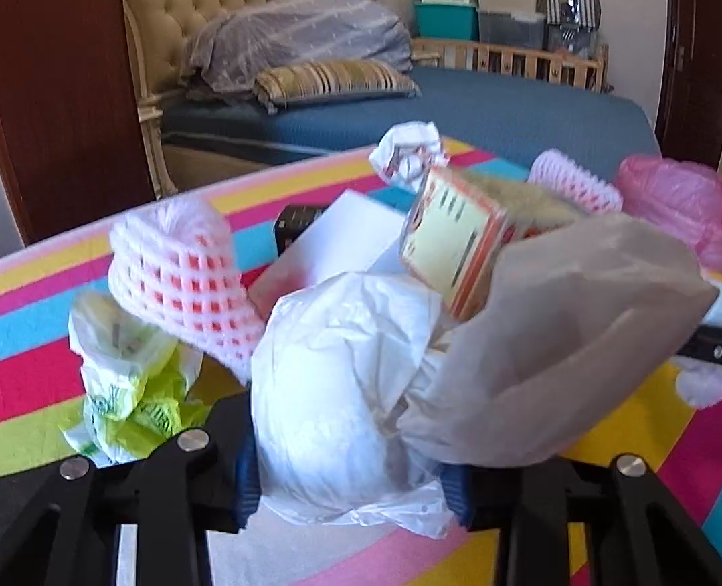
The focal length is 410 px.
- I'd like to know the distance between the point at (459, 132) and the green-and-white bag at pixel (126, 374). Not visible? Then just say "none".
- 104.2cm.
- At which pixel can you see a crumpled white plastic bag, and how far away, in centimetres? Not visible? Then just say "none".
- (342, 362), 7.9cm
